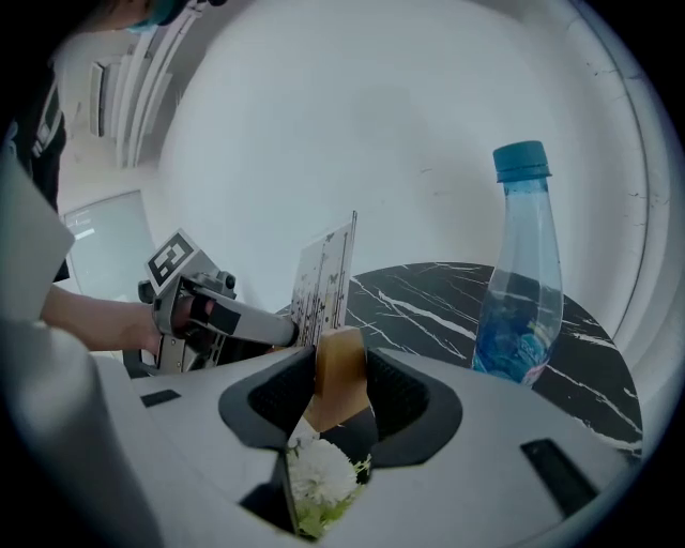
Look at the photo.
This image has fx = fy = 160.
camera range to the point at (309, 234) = 26.0 inches
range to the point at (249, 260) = 35.5 inches
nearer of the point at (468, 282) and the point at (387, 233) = The point at (468, 282)
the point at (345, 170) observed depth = 19.8 inches
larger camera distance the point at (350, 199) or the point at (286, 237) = The point at (286, 237)
